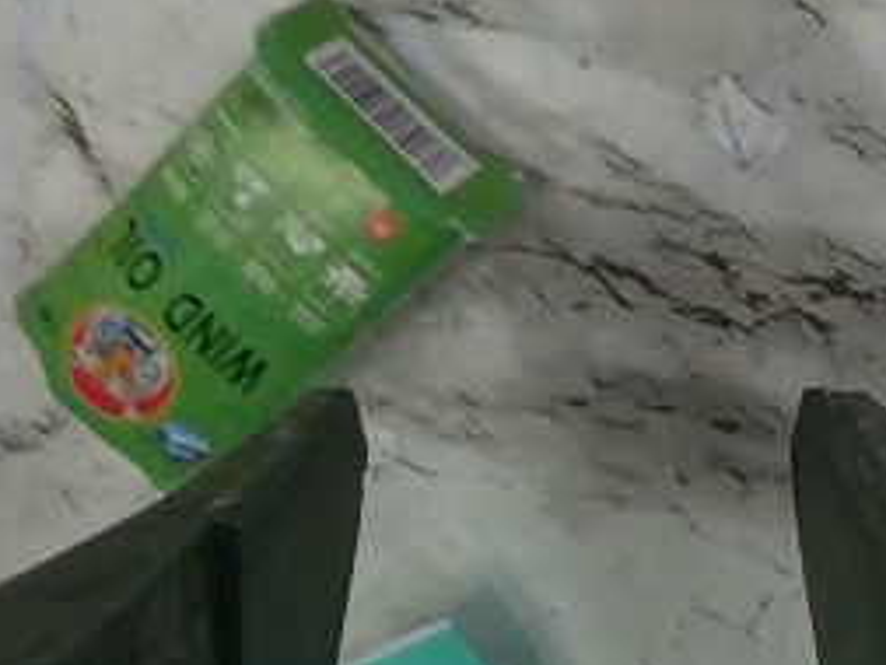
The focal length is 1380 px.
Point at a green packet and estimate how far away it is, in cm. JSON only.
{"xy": [320, 194], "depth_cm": 15.5}
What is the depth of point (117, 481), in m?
0.20
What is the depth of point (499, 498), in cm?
18.5
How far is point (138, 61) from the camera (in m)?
0.18
